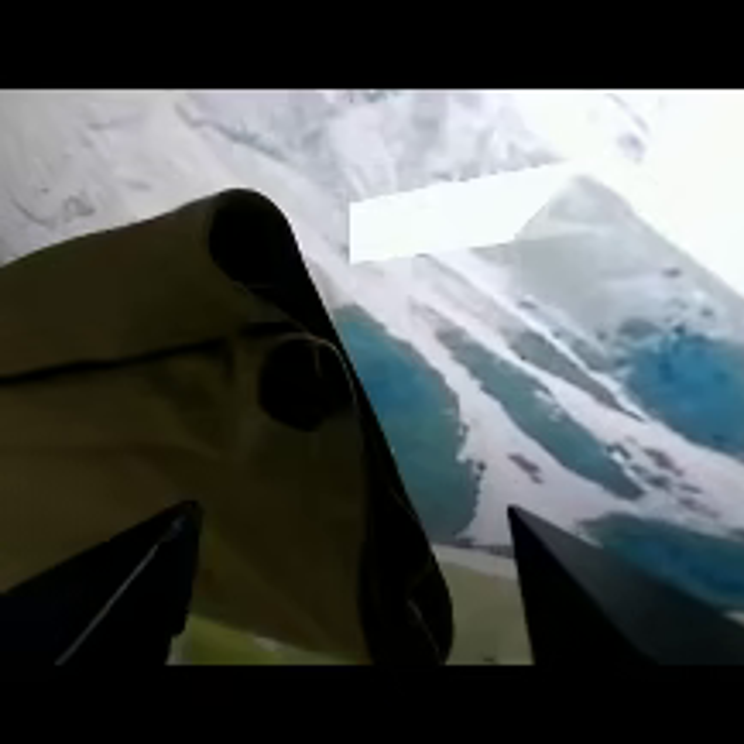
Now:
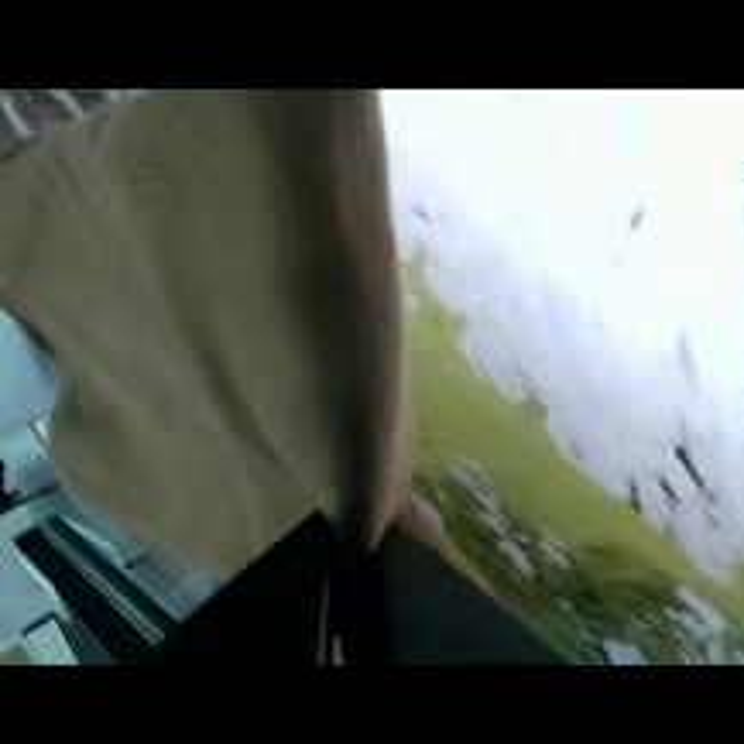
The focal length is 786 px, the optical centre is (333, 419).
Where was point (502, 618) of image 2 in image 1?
on the gripper
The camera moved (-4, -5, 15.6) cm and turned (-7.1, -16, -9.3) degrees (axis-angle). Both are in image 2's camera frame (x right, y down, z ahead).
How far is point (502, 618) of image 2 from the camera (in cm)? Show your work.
In image 1: it moves with the camera, so can't triangulate
Depth by eye ≈ 14.0 cm
